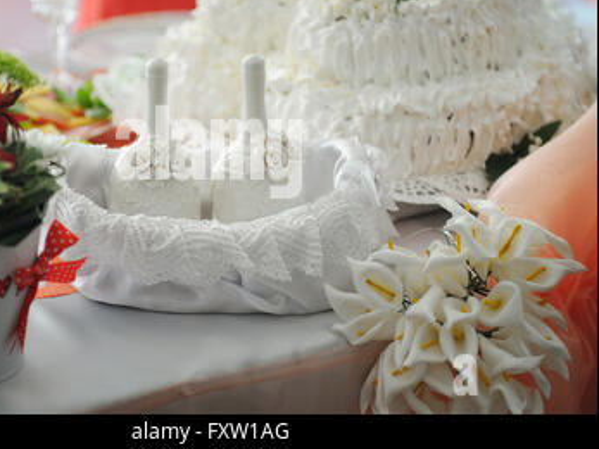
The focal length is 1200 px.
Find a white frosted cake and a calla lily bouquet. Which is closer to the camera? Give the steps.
White frosted cake: at (384, 61), depth ≈ 112.5 cm
Calla lily bouquet: at (461, 316), depth ≈ 85.2 cm
Depths: 85.2 < 112.5
Closer: calla lily bouquet
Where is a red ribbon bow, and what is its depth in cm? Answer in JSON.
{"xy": [44, 273], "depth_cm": 85.9}
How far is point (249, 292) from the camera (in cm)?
93.1
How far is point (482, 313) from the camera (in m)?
0.87
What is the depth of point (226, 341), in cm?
90.0
